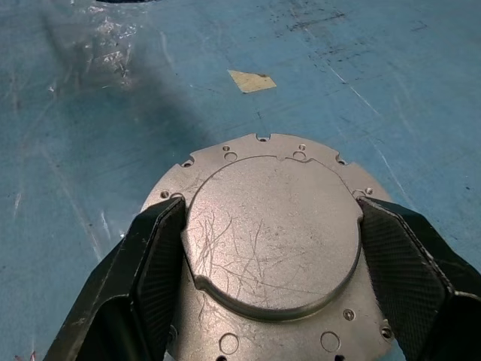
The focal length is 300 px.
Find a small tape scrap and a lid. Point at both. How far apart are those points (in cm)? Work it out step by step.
Small tape scrap: pixel (252, 80), depth ≈ 20.0 cm
Lid: pixel (273, 234), depth ≈ 8.9 cm
Difference in the image plane ≈ 8.4 cm
Depth difference = 20.0 - 8.9 = 11.1 cm
Total distance = √(difference in the image plane² + depth difference²) = √(8.4² + 11.1²) = 13.9 cm
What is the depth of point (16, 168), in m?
0.159
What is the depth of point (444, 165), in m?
0.157
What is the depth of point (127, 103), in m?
0.188
